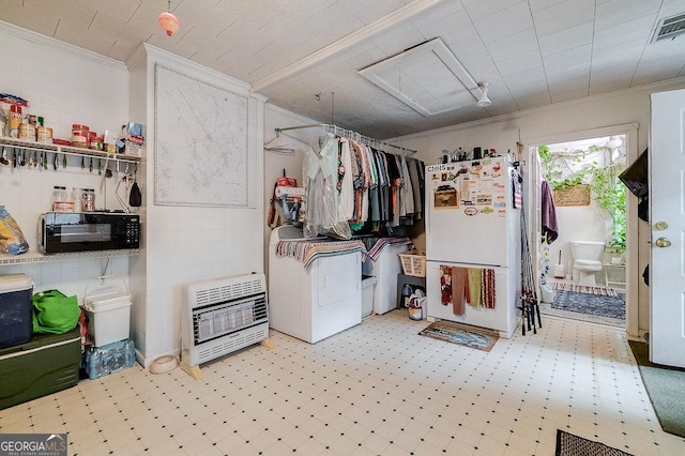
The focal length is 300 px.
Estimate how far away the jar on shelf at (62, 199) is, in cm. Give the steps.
Endpoints: (62, 186), (62, 211)
Real size ≈ 18.9 cm
Size in pixels = 211 − 186 = 25 px
Depth = focal length × real size ÷ size in pixels = 300 × 18.9 ÷ 25 = 226.8 cm
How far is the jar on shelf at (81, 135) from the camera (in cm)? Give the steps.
Endpoints: (80, 124), (80, 147)
Real size ≈ 17.1 cm
Size in pixels = 147 − 124 = 23 px
Depth = focal length × real size ÷ size in pixels = 300 × 17.1 ÷ 23 = 223.0 cm
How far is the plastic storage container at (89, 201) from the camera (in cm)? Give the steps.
Endpoints: (88, 188), (88, 211)
Real size ≈ 17.7 cm
Size in pixels = 211 − 188 = 23 px
Depth = focal length × real size ÷ size in pixels = 300 × 17.7 ÷ 23 = 230.9 cm
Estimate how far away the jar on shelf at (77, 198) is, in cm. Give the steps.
Endpoints: (76, 187), (76, 212)
Real size ≈ 18.6 cm
Size in pixels = 212 − 187 = 25 px
Depth = focal length × real size ÷ size in pixels = 300 × 18.6 ÷ 25 = 223.2 cm
